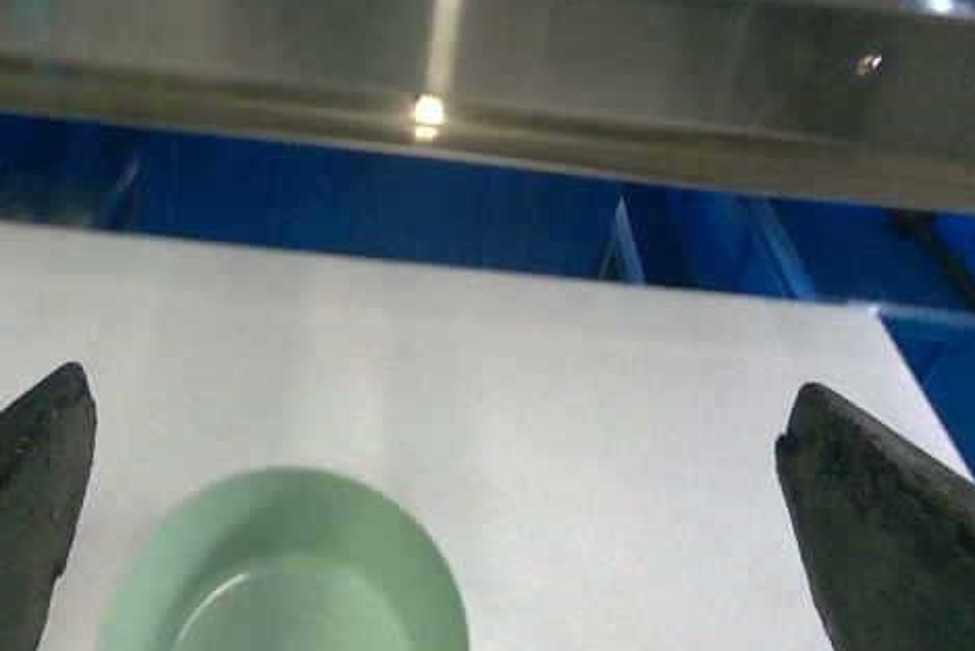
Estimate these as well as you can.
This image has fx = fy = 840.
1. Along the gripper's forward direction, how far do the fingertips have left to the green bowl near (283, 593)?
12.7 centimetres
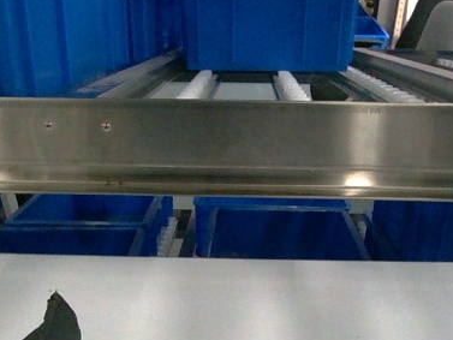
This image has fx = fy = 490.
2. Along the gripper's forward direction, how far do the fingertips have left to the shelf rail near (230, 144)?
37.9 centimetres
